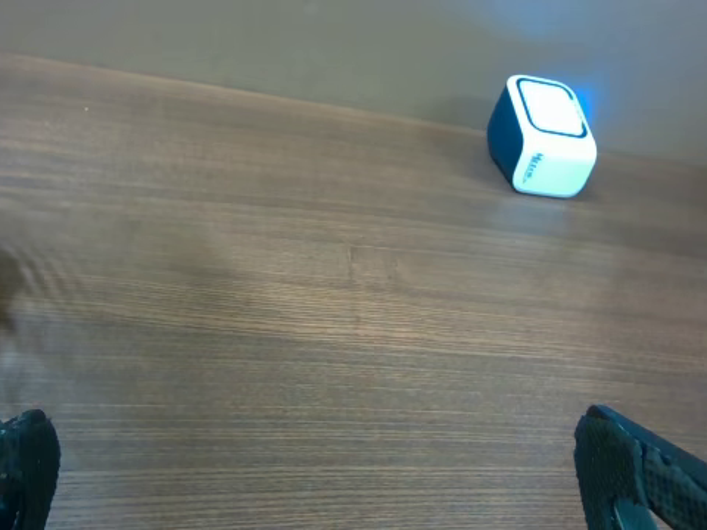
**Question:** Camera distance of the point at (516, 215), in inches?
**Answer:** It's about 19.3in away.

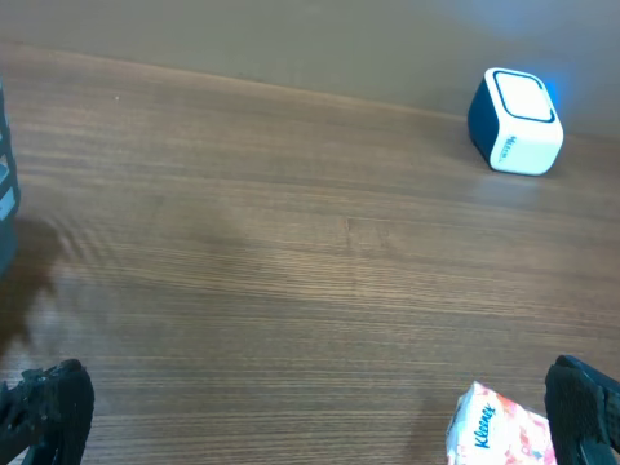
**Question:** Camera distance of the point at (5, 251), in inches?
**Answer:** It's about 11.1in away.

